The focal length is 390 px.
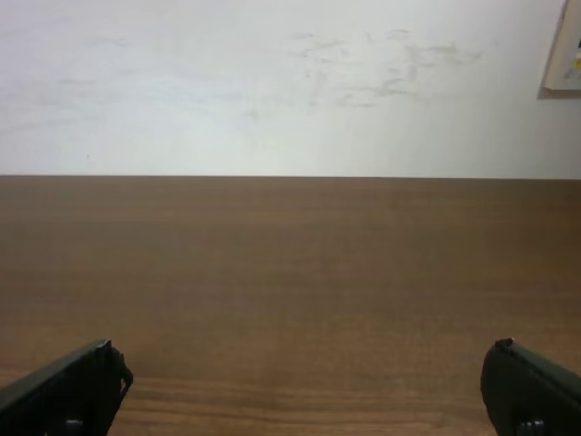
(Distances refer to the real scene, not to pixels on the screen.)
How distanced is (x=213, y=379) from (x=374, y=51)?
46.2cm

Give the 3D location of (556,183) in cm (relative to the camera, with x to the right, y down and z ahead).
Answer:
(42.0, -5.5, 60.5)

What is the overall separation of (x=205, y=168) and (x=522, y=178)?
1.682ft

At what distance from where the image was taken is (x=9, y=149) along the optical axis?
0.627 m

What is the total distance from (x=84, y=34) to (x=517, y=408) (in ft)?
2.099

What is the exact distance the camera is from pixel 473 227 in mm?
489

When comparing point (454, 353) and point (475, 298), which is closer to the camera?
point (454, 353)

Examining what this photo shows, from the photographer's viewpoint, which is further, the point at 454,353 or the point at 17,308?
the point at 17,308

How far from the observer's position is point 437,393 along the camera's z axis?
281 millimetres

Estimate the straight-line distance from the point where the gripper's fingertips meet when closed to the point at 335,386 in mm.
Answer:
215

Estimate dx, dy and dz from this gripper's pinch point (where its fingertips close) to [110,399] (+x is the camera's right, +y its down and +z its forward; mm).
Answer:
(-46, 9, 1)

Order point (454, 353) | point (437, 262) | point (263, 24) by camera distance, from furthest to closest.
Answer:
point (263, 24), point (437, 262), point (454, 353)

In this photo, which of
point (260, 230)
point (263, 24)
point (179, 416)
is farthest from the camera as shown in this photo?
point (263, 24)

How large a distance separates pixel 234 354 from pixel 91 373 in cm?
24.2

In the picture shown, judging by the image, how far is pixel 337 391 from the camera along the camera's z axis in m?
0.284

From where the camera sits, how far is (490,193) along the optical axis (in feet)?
1.885

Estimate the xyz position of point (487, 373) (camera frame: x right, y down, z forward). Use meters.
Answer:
(0.048, 0.038, 0.094)

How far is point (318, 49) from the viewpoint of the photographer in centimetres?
54.0

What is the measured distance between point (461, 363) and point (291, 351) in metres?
0.135

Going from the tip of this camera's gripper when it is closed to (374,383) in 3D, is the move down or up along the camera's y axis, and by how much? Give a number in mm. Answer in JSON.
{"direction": "down", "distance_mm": 88}

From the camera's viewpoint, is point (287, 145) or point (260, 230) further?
point (287, 145)

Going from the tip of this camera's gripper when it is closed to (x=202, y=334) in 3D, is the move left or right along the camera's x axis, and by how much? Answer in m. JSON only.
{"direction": "left", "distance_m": 0.076}

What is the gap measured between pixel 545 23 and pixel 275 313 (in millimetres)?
522

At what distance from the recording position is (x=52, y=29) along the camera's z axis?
541 millimetres

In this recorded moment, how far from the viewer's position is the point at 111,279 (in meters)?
0.404

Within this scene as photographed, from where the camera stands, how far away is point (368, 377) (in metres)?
0.295

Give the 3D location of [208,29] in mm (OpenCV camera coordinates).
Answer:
(-111, -256, 533)
